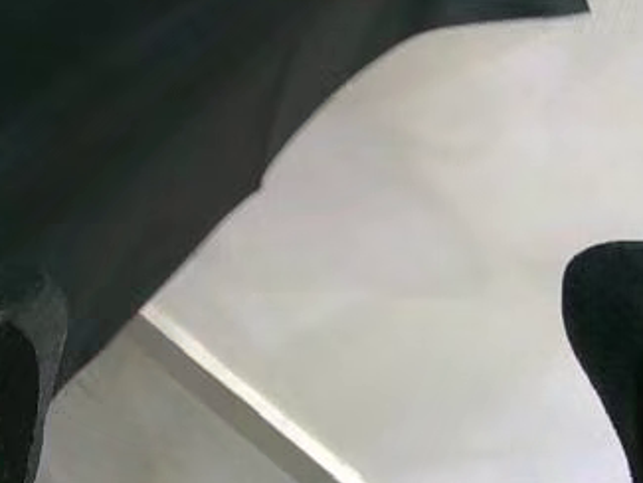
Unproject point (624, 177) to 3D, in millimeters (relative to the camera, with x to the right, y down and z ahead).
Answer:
(175, -38, 475)

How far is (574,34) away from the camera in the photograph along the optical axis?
434mm

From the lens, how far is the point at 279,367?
85.4 cm

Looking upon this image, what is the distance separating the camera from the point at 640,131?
45.2cm

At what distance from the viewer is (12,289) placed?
0.09 m

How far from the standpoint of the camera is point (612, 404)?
96 mm

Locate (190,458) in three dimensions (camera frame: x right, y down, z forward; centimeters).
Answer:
(-14.3, 23.6, 88.2)

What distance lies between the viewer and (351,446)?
34.62 inches

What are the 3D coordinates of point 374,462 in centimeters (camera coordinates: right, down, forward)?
(5.6, 23.3, 87.3)

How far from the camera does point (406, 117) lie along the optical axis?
53.2 centimetres

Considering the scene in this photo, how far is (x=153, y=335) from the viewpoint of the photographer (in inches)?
35.57

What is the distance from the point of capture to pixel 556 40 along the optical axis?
442mm
